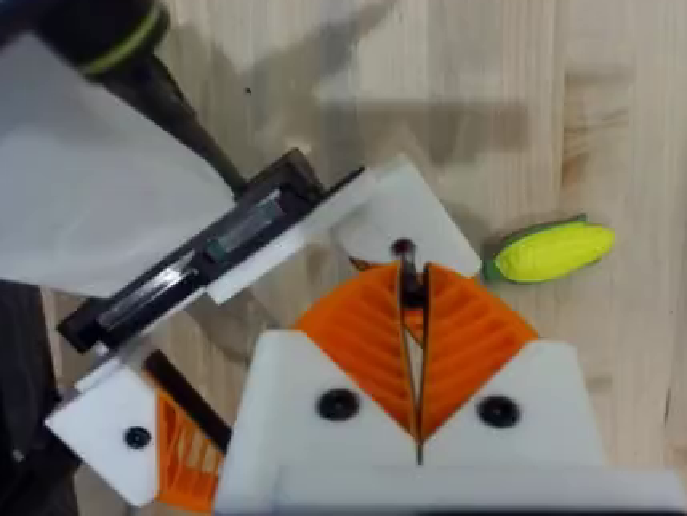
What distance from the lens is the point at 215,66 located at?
387 mm

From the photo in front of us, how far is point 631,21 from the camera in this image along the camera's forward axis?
1.214 feet

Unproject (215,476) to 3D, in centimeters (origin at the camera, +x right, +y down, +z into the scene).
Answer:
(-5.5, 9.5, 26.0)

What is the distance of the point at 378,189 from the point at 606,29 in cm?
25.7

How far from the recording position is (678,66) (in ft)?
1.231

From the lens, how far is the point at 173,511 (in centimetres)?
46.2

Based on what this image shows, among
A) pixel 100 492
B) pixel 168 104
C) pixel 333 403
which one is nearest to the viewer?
pixel 333 403

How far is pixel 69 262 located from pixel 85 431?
9.4 centimetres

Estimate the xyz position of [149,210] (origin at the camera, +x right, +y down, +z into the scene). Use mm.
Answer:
(-56, -14, 178)

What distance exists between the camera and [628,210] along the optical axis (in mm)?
397

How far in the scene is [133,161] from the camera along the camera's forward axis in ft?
0.521

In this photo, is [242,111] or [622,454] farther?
[622,454]

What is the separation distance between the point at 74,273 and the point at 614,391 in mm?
389

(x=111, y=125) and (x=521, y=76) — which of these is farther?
(x=521, y=76)

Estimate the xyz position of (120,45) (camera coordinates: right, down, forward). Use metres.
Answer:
(-0.038, -0.036, 0.104)

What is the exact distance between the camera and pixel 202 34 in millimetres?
382

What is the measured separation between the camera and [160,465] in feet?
0.809

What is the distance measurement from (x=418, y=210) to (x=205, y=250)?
0.078 metres

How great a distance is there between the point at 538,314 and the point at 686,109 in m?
0.175

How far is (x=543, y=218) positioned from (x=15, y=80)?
1.143 ft

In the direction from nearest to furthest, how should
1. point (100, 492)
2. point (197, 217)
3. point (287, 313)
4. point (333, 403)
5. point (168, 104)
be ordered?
point (333, 403)
point (197, 217)
point (168, 104)
point (287, 313)
point (100, 492)

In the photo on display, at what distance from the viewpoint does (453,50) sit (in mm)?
378

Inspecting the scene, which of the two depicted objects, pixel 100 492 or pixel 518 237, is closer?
pixel 518 237
